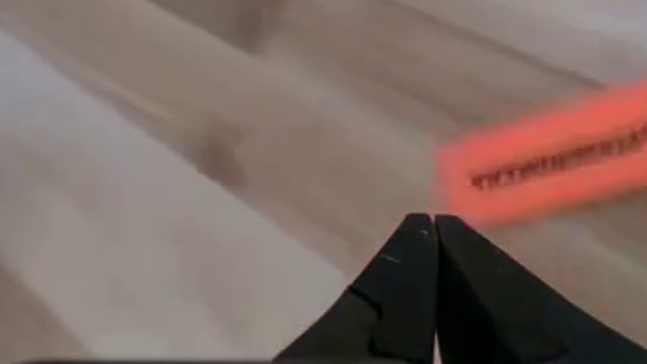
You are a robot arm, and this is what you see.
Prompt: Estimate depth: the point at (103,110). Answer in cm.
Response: I'd say 23.7 cm.

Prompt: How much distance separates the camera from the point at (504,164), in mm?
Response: I'd say 149 mm.

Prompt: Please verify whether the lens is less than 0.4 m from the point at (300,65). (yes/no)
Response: yes

